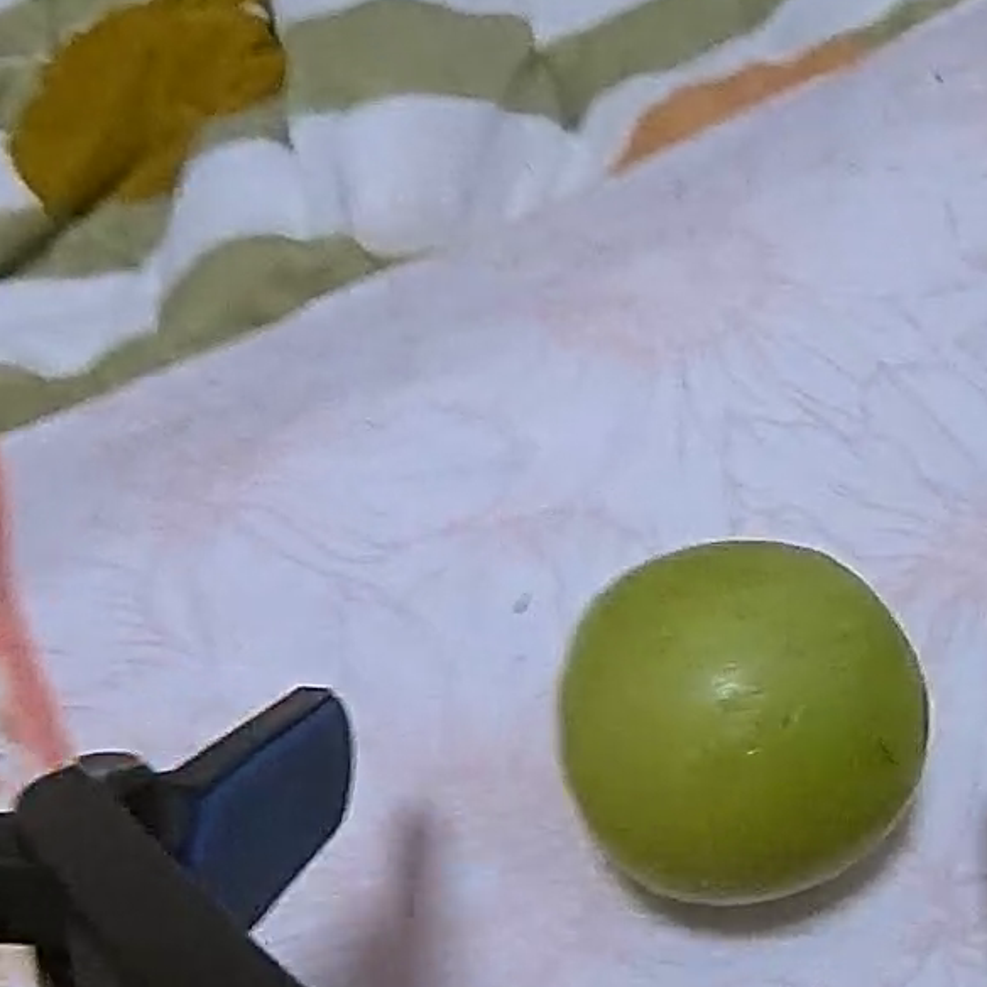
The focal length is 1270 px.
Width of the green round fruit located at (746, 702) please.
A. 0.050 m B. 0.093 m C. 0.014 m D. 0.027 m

A

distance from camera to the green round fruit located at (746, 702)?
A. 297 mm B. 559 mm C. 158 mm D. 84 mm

C

